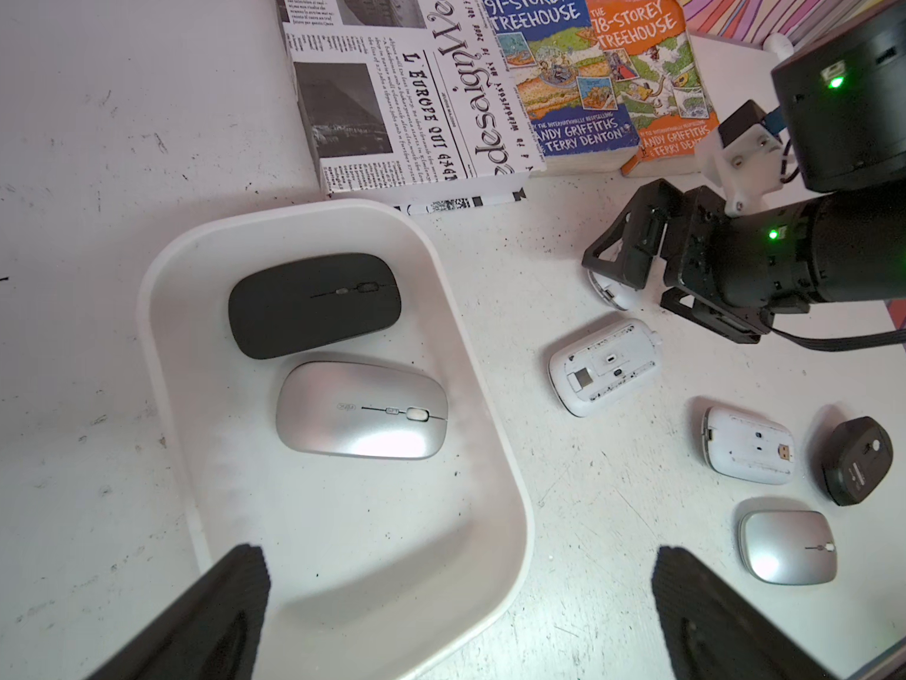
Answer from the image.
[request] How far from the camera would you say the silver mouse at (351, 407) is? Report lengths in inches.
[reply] The camera's distance to the silver mouse at (351, 407) comes out to 9.9 in.
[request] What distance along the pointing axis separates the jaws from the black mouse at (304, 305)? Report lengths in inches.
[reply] Along the gripper's pointing direction, the black mouse at (304, 305) lies ahead of the fingertips by 7.4 in.
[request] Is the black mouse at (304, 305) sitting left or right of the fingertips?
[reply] With respect to the fingers, the black mouse at (304, 305) is located on the left.
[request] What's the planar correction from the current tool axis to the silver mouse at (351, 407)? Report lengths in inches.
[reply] The in-plane displacement from the gripper axis to the silver mouse at (351, 407) amounts to 3.1 in to the left and 2.3 in down.
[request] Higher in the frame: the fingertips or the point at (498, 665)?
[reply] In the frame, the fingertips appear higher than the point at (498, 665).
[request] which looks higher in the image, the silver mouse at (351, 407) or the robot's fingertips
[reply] In the image, the silver mouse at (351, 407) appears higher than the robot's fingertips.
